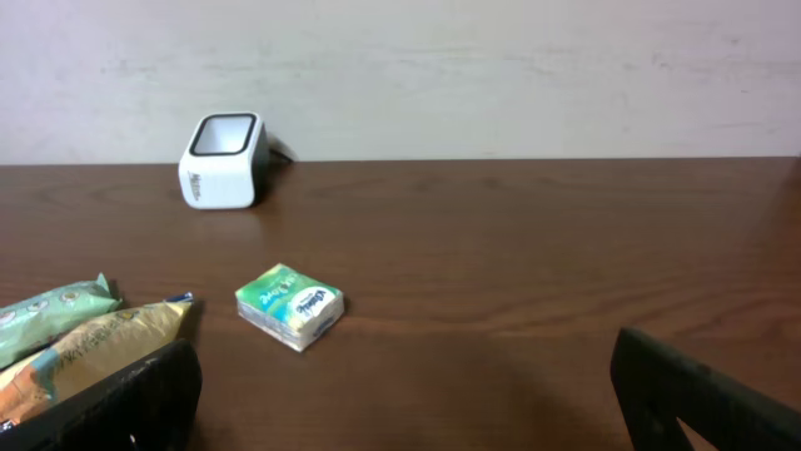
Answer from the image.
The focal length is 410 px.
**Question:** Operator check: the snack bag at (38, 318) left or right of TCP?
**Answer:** left

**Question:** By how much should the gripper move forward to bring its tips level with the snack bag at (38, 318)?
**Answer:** approximately 16.5 cm

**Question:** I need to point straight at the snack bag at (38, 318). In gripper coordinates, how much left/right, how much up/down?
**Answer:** left by 26.4 cm, then down by 11.4 cm

